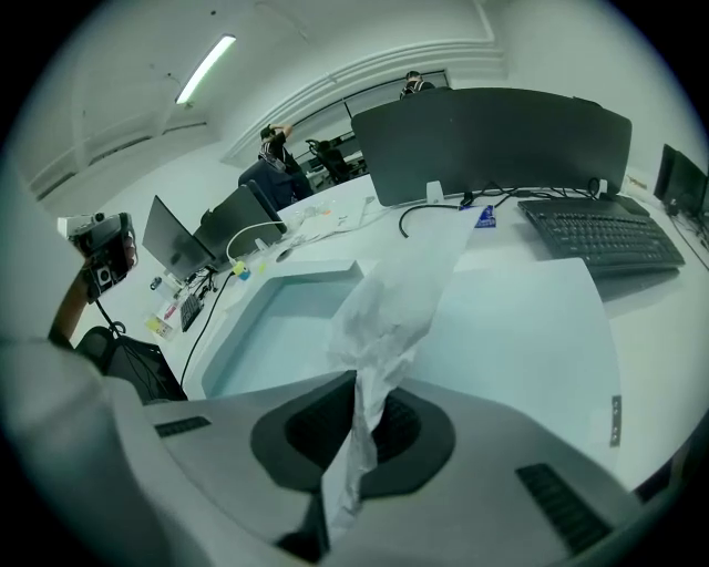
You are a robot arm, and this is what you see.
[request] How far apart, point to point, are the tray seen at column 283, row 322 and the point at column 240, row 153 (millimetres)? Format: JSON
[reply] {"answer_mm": 4506}
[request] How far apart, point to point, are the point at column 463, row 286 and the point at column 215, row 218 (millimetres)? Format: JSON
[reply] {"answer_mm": 883}
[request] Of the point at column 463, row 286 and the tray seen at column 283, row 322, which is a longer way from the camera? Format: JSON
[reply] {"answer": "tray seen at column 283, row 322"}
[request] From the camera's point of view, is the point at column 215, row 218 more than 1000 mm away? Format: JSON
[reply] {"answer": false}
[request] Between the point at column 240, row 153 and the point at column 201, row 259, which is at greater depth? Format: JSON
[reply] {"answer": "point at column 240, row 153"}
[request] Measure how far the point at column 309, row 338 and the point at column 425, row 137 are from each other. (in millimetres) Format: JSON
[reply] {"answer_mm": 458}
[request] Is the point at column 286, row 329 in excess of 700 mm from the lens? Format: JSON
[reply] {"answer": false}
